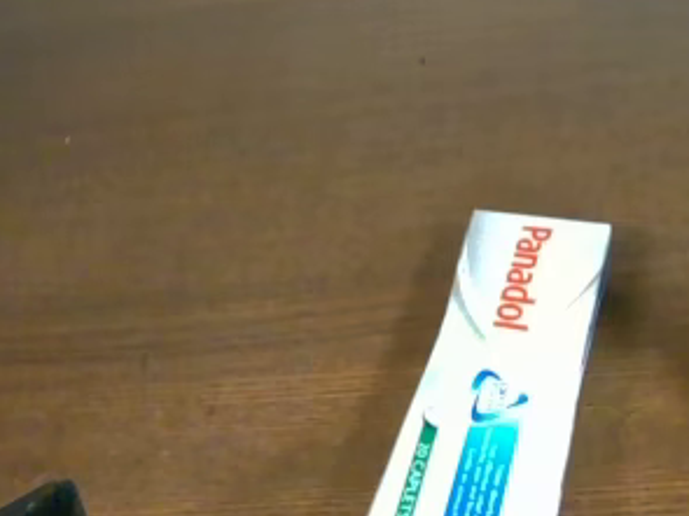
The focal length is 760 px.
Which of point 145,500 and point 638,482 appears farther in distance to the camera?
point 145,500

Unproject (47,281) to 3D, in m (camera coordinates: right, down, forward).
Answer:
(-0.123, 0.010, 0.345)

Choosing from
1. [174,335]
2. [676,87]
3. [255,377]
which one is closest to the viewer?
[255,377]

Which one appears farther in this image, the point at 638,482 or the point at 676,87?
the point at 676,87

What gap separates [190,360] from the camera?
29.5 centimetres

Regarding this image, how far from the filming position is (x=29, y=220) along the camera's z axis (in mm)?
376

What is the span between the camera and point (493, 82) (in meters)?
0.370

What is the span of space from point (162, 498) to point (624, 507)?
0.147 m

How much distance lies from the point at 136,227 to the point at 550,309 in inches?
7.87

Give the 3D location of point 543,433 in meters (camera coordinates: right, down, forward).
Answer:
(0.056, 0.049, 0.208)

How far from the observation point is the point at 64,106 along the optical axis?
440 millimetres

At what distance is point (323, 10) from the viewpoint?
45.4 cm

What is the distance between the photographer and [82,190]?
1.255ft

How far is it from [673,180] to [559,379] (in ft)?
0.423

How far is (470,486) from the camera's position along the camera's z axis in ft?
0.669

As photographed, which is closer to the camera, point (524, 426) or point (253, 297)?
point (524, 426)

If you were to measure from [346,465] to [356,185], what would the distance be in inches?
5.33

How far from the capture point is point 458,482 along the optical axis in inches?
8.10

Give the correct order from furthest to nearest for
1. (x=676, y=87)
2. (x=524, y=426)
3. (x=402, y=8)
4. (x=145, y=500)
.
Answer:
(x=402, y=8)
(x=676, y=87)
(x=145, y=500)
(x=524, y=426)

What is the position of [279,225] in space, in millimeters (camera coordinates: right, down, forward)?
(-27, -14, 334)

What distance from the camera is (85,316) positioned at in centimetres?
32.5

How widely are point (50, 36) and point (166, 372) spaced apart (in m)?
0.297

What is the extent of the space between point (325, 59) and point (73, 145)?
0.137 m
